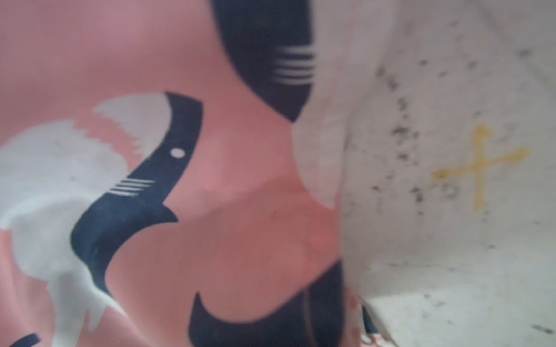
[INFO] distance camera to point (308, 91) (centimeters): 7.1
[INFO] point (421, 116) camera depth (centimeters): 7.2
[INFO] point (521, 280) camera distance (centimeters): 8.6
